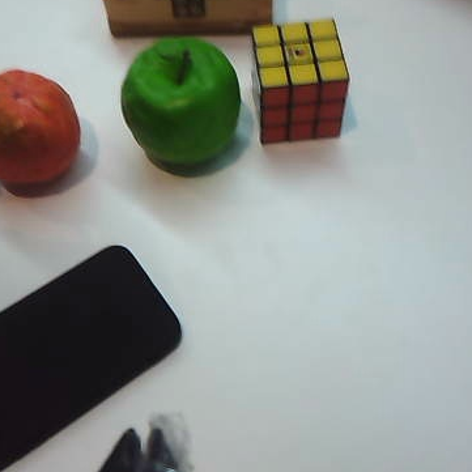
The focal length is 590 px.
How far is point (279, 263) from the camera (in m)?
0.377
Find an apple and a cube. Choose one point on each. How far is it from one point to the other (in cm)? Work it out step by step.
Apple: at (182, 96), depth ≈ 36.8 cm
Cube: at (301, 76), depth ≈ 38.2 cm
Gap in the image plane ≈ 7.8 cm
Depth gap = 38.2 − 36.8 = 1.4 cm
Straight-line distance = √(gap in the image plane² + depth gap²) = √(7.8² + 1.4²) = 7.9 cm
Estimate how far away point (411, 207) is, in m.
0.391
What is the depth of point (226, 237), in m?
0.389
